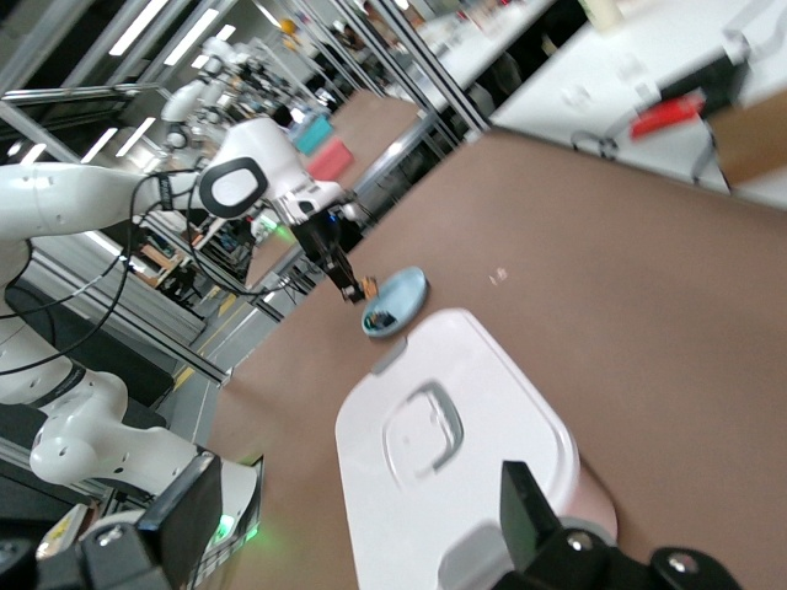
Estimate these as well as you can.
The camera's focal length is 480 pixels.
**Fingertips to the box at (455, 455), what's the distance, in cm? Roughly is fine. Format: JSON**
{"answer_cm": 29}

